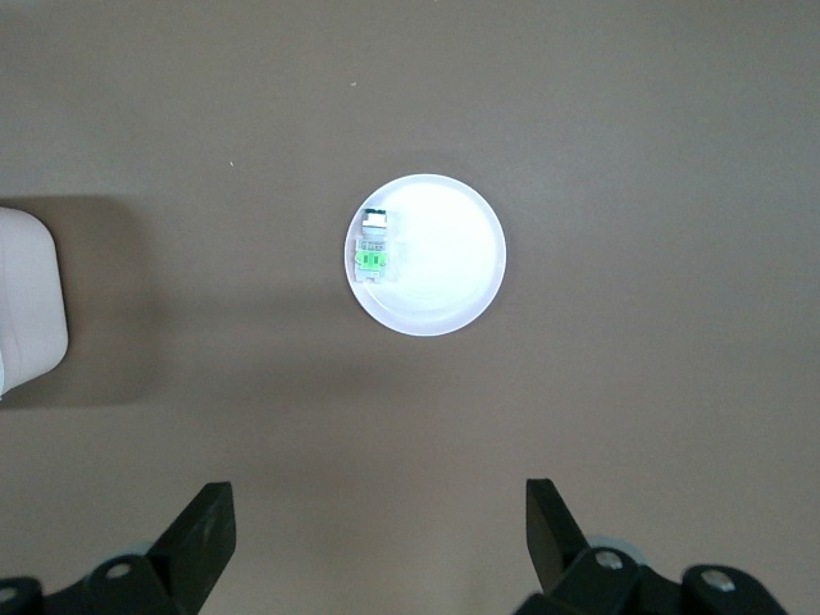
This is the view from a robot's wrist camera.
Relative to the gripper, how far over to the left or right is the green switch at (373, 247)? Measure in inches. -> left 1.2 inches
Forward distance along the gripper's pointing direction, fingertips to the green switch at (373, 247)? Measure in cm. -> 40.6 centimeters
